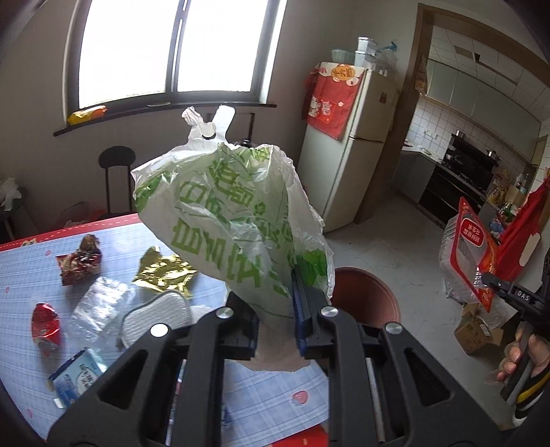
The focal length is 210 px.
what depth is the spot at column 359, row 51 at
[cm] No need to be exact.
Roughly 99 centimeters.
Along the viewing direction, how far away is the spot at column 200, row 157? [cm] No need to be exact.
Roughly 9 centimeters.
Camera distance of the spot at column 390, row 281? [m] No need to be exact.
Roughly 1.47 meters.
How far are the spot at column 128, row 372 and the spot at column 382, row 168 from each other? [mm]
Roughly 1982 millimeters.
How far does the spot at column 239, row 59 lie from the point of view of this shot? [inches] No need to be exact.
Roughly 48 inches.
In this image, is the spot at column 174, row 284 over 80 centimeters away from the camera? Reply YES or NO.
NO.
